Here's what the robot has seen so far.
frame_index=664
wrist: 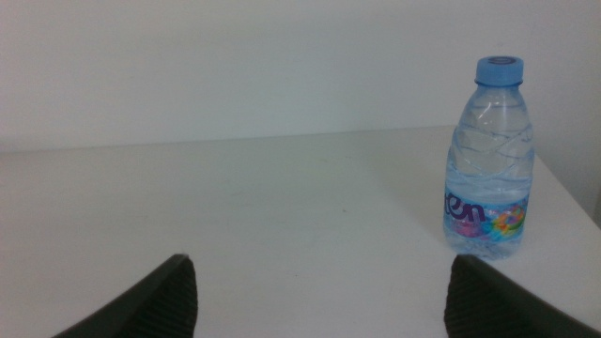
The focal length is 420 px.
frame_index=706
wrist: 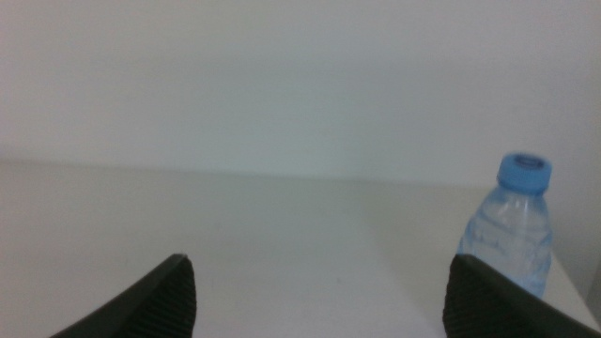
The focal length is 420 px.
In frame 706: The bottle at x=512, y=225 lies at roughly 28.8 cm from the camera.
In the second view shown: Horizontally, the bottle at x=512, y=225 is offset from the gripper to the right.
